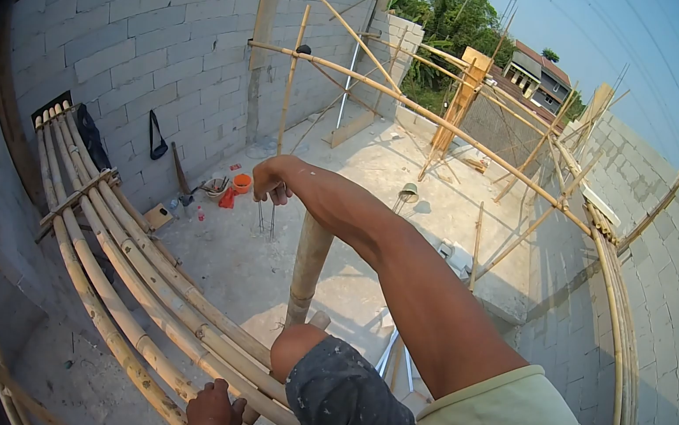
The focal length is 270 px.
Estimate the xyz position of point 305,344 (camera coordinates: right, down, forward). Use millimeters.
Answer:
(-49, 178, 336)

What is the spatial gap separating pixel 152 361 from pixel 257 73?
331.5 cm

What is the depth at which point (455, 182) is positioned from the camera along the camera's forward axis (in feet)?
14.766

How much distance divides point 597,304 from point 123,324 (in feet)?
11.070

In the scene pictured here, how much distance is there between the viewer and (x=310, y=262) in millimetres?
495

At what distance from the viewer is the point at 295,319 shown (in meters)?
0.697

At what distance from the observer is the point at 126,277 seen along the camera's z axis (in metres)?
0.685

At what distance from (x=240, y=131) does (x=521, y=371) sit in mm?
3807

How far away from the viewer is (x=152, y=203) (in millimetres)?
2565

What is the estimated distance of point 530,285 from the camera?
3081 mm

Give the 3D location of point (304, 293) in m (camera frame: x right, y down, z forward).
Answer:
(-0.080, 0.179, 0.581)

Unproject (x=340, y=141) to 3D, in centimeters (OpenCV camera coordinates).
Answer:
(0.8, -115.1, 430.8)

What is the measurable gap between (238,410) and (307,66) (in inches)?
167.58

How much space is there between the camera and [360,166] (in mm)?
4091

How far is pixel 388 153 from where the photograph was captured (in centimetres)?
458.2

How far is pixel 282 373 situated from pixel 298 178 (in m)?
0.289

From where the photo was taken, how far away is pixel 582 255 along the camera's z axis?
217.4 cm
